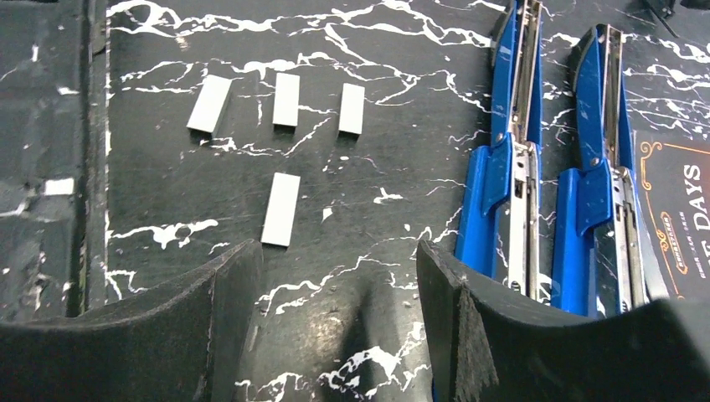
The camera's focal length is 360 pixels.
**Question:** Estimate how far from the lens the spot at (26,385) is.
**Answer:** 4.7 centimeters

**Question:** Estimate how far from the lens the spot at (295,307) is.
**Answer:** 16.0 centimeters

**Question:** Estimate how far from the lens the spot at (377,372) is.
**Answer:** 15.7 centimeters

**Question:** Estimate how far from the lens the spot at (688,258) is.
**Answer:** 21.9 centimeters

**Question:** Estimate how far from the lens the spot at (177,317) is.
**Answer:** 8.0 centimeters

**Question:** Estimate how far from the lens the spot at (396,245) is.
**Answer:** 18.5 centimeters

